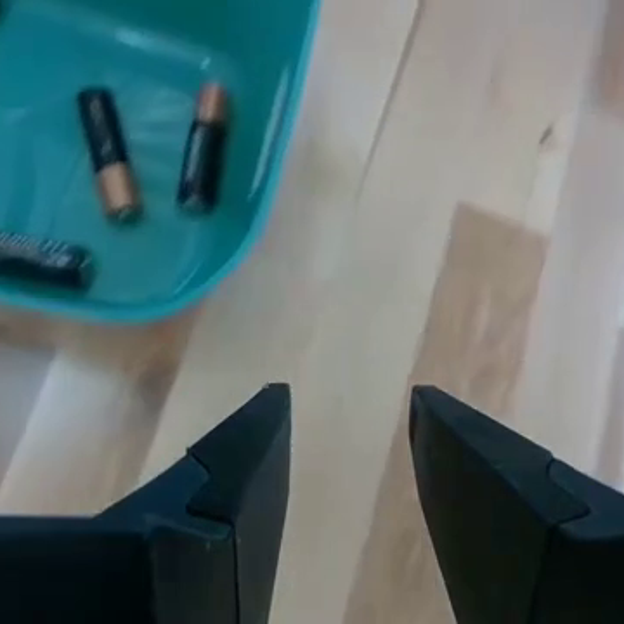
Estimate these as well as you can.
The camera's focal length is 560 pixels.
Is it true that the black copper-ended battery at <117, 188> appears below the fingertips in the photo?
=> no
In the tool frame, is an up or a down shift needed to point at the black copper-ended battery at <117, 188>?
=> up
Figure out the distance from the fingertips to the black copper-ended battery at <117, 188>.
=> 5.4 inches
